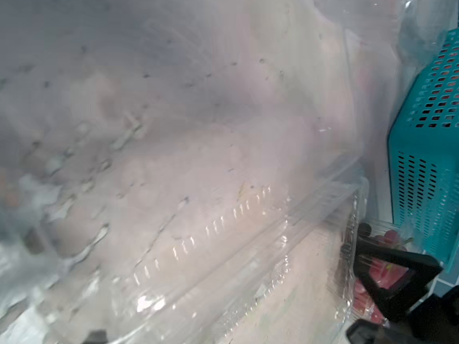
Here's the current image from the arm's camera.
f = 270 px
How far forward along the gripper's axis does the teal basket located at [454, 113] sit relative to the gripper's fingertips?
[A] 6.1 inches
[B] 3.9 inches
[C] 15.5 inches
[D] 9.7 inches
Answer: [D]
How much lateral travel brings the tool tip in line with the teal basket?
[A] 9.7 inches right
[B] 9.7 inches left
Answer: [A]
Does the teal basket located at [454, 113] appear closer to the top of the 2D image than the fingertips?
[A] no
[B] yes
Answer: [B]
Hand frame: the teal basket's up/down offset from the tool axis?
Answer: 0.5 inches up
